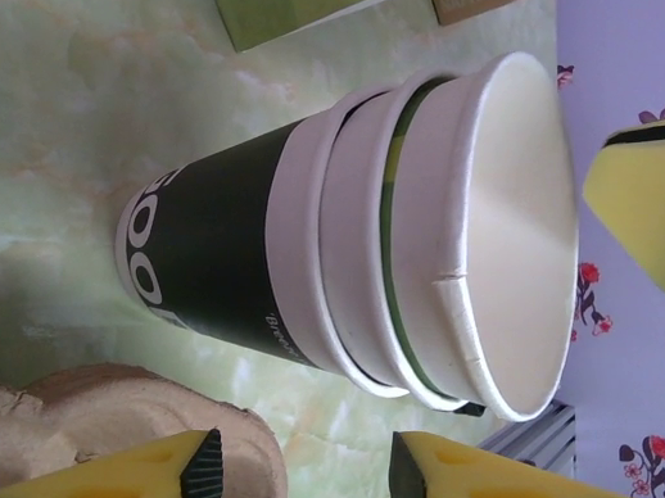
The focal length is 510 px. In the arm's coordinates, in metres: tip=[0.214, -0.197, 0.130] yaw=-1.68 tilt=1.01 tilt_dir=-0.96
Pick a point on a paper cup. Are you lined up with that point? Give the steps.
Paper cup: pixel (217, 240)
Spot straight below the gripper: (137, 387)
Gap right in the picture ~ 0.014 m
Gap up in the picture ~ 0.040 m
Picture right, in the arm's axes = (cos(yaw), sin(yaw)) = (cos(-1.68), sin(-1.68)) = (-0.109, -0.994)
Picture up, in the arm's axes = (-sin(yaw), cos(yaw)) = (0.994, -0.109)
Move = gap right * picture right + gap up * picture up = 0.014 * (-0.109, -0.994) + 0.040 * (0.994, -0.109) = (0.038, -0.018) m
Goal = tip + move = (0.214, -0.197) + (0.038, -0.018) = (0.252, -0.215) m
Length of the move = sqrt(0.038**2 + (-0.018)**2) = 0.042 m
Lined up (within 0.02 m)? 0.042 >= 0.02, so no
